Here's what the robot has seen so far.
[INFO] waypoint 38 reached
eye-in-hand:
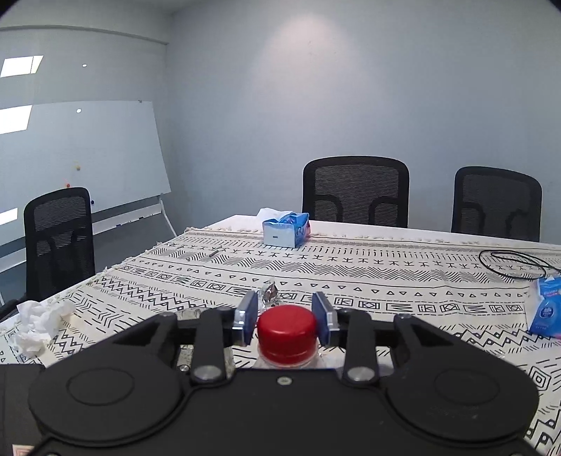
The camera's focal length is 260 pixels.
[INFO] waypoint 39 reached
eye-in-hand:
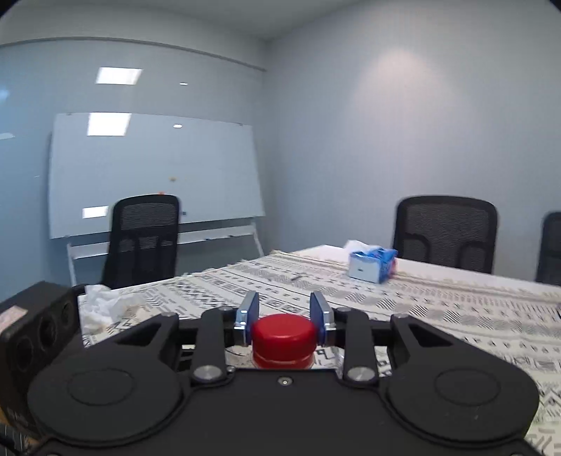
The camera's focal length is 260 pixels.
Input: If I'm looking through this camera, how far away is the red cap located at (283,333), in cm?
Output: 10.5 centimeters.
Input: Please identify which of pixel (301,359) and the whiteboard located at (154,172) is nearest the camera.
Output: Pixel (301,359).
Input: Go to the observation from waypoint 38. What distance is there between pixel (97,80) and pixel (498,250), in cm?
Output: 283.1 centimeters.
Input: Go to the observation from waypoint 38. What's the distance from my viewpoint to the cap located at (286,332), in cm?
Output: 10.5 centimeters.
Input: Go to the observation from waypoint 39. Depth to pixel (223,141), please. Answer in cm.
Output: 228.7 centimeters.
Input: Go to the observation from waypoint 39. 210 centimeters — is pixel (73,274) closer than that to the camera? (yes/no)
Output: Yes.
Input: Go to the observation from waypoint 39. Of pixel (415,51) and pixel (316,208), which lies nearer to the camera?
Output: Pixel (415,51).
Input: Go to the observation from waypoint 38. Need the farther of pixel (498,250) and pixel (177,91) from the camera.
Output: Pixel (177,91).
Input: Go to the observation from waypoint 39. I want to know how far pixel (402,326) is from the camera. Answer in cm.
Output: 8.2 centimeters.
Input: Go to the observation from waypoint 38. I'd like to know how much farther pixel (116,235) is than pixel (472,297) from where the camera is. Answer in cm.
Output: 141.3 centimeters.
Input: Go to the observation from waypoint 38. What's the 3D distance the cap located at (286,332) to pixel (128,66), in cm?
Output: 278.2 centimeters.
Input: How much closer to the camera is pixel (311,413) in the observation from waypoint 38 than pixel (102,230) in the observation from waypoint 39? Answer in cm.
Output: 149.6 centimeters.
